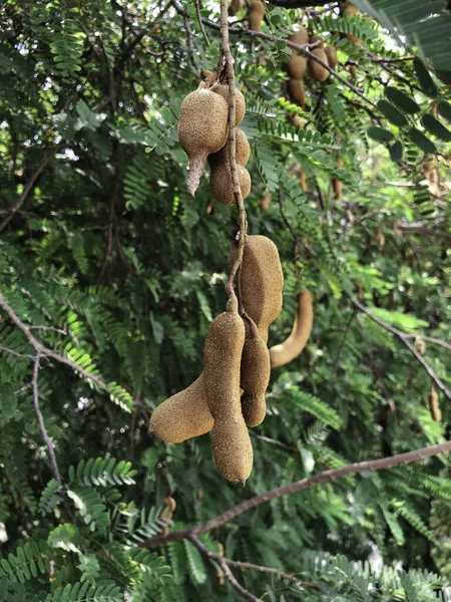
<question>How far is the cluster of tamarind pods located at (x=231, y=332) from me, looking through this camera? Report lengths in centimetres. A rough figure will do. Answer in a sentence.</question>
<answer>I'd estimate 49 cm.</answer>
<question>For this image, determine the depth of the point at (x=203, y=99). Report lengths in centimetres. A rough figure will do. Answer in a sentence.</question>
<answer>The camera is 52 cm from the point at (x=203, y=99).</answer>
<question>The dried pod shell located at (x=228, y=394) — depth? Report lengths in centimetres. A rough figure will do. Tell me briefly.</question>
<answer>Somewhere near 49 cm.</answer>
<question>Is the point at (x=249, y=272) nearer than 80 cm to the camera or not? Yes or no?</question>
<answer>Yes</answer>
<question>Need depth of the point at (x=226, y=126) from the camera. Report lengths in centimetres. A rough figure will do. Answer in a sentence.</question>
<answer>I'd estimate 52 cm.</answer>
<question>From this vantage point, how far off is the point at (x=250, y=264)? Report lengths in centimetres. A rough figure will do. Answer in a sentence.</question>
<answer>The point at (x=250, y=264) sits about 52 cm away.</answer>
